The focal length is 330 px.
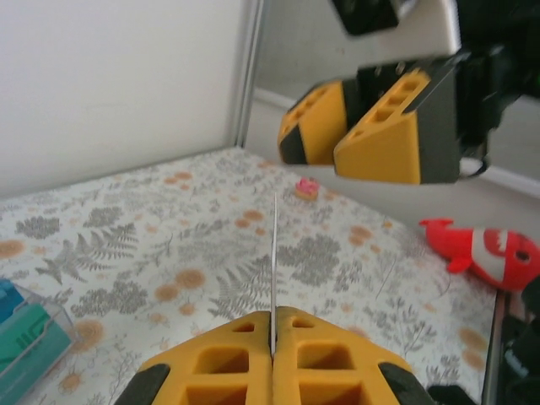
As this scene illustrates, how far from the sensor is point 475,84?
174 millimetres

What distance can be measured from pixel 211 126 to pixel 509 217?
2.519ft

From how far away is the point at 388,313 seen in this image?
48.2cm

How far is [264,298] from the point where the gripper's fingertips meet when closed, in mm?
382

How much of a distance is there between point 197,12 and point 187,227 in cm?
50.9

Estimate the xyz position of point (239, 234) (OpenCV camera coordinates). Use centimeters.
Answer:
(-4.8, 5.7, 58.4)

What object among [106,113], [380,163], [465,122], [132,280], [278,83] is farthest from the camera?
[278,83]

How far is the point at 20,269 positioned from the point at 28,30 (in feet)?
1.231

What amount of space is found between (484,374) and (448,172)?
388 mm

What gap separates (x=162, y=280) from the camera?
17.82 inches

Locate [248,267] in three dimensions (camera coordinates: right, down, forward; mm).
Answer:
(-28, 100, 512)

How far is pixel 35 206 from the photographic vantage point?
542mm

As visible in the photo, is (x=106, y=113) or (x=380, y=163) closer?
(x=380, y=163)

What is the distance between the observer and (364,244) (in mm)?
635

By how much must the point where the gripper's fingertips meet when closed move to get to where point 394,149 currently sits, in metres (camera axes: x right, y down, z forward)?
(0.057, -0.059, 0.058)

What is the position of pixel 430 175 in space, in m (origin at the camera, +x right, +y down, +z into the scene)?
(0.080, -0.013, 0.161)

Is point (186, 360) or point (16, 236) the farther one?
point (16, 236)

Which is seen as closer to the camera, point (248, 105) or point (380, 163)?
point (380, 163)

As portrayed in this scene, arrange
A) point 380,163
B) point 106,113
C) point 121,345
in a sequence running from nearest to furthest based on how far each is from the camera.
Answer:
point 380,163, point 121,345, point 106,113

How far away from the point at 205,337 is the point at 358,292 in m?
0.473

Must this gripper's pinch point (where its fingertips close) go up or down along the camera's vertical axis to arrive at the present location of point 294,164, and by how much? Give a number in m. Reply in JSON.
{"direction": "up", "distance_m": 0.058}

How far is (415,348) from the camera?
1.418 feet

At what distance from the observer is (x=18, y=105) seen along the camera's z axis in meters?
0.553

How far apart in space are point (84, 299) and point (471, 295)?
0.589 m

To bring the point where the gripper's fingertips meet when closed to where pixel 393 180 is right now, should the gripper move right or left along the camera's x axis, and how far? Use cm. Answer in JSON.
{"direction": "right", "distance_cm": 5.9}

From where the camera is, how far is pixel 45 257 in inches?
17.59

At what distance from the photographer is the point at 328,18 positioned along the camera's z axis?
2.693ft
